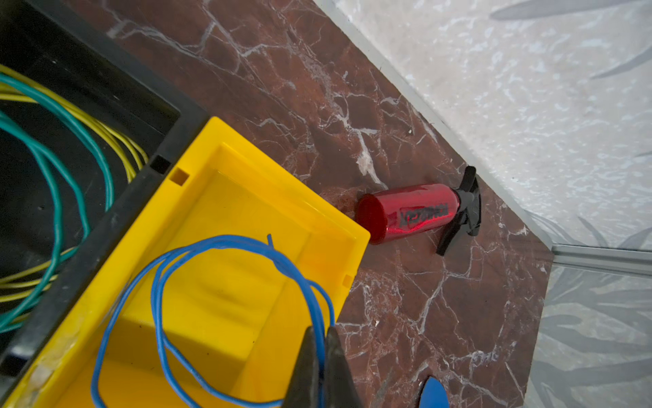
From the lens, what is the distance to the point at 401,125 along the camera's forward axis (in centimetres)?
28.0

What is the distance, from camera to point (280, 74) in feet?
0.714

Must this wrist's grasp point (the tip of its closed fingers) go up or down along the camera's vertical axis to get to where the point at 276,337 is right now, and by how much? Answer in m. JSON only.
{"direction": "down", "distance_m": 0.044}

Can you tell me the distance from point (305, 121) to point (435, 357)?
1.021ft

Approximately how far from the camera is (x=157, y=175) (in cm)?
10.8

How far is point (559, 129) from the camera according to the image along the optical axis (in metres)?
0.279

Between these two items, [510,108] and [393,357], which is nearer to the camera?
[393,357]

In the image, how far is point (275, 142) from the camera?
0.213m

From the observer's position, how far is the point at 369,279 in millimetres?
253

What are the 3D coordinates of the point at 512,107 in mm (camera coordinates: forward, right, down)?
(282, 240, -112)

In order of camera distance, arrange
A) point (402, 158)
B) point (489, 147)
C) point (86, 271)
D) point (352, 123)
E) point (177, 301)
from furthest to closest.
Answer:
point (489, 147), point (402, 158), point (352, 123), point (177, 301), point (86, 271)

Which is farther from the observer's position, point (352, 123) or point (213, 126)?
point (352, 123)

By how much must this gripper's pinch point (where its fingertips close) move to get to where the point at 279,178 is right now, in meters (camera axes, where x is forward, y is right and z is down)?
(0.039, -0.021, -0.065)

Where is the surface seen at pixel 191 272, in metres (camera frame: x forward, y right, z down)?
(0.177, -0.097, 0.048)

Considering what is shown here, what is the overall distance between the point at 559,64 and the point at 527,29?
1.96 inches

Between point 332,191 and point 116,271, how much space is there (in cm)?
17.5

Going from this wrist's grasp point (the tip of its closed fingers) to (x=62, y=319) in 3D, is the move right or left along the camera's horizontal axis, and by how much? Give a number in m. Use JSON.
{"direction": "left", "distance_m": 0.103}

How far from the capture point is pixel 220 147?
122 millimetres

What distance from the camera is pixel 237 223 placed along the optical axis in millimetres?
192

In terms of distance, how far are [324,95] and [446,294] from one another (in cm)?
27.9

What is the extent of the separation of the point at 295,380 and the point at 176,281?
145 millimetres

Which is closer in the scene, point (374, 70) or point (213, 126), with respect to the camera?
point (213, 126)

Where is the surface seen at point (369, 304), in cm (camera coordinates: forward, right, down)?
(25.2, 5.7, 10.1)

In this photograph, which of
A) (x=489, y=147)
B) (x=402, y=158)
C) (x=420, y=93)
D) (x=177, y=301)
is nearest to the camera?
(x=177, y=301)

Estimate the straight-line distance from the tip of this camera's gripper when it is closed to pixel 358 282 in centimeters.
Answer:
16.0

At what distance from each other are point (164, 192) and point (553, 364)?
65.1cm

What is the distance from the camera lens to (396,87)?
283 millimetres
